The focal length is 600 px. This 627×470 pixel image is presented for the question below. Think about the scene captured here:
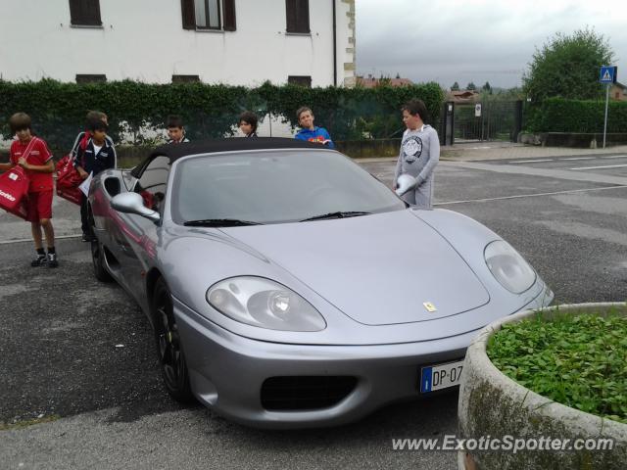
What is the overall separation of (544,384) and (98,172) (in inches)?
231

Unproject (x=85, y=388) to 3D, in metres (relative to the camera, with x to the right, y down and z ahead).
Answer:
(-1.30, 0.88, 3.41)

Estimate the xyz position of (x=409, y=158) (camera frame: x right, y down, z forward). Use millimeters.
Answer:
(947, -755, 5859)

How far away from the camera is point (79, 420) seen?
3023 mm

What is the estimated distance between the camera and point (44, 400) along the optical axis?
327 centimetres

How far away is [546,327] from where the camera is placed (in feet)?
7.50

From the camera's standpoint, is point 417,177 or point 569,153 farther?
point 569,153

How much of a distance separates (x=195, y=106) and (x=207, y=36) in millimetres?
5215

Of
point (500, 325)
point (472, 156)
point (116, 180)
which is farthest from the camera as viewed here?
point (472, 156)

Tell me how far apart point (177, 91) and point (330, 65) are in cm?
811

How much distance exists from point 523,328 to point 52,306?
396cm

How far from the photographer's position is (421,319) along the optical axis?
2693mm

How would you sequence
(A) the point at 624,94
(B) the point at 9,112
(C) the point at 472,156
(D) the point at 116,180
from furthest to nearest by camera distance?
(A) the point at 624,94, (C) the point at 472,156, (B) the point at 9,112, (D) the point at 116,180

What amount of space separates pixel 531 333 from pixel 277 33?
21757 mm

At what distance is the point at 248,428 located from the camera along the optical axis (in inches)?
114

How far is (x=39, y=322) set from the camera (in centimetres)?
454

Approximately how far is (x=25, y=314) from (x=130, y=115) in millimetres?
12867

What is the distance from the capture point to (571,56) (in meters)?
27.4

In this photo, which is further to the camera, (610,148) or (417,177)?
(610,148)

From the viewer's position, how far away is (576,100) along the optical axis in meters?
24.5

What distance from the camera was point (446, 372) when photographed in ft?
8.57

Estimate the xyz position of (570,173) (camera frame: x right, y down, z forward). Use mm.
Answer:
(6156, -1466, 14289)

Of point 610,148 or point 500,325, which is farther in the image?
point 610,148
